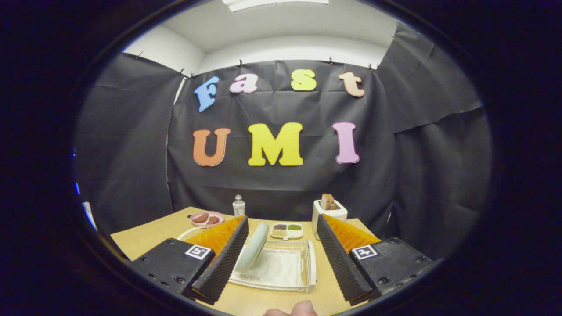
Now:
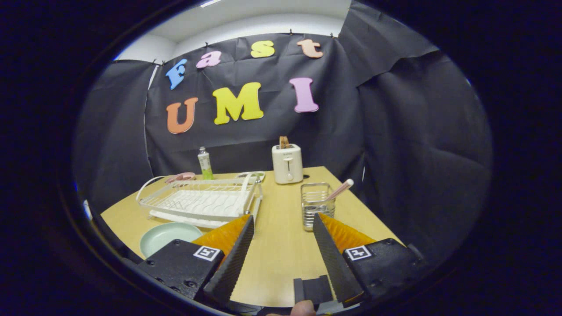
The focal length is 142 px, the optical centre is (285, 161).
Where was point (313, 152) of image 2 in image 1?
[347, 203]
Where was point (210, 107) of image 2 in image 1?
[244, 144]
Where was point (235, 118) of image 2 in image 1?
[272, 162]
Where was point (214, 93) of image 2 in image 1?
[250, 128]
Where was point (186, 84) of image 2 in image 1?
[218, 110]
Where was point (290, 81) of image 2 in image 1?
[333, 126]
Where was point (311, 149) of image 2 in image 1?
[346, 200]
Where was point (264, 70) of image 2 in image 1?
[306, 107]
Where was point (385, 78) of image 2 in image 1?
[429, 131]
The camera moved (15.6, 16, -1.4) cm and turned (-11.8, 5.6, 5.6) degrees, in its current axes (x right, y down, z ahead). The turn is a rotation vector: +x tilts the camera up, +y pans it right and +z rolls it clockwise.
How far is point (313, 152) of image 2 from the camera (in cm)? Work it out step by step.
Same point in image 1: (347, 203)
Lens distortion: too large to triangulate
Depth ≈ 91.1 cm
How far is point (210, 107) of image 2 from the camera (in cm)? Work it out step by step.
Same point in image 1: (244, 144)
Lens distortion: too large to triangulate
Depth ≈ 79.1 cm
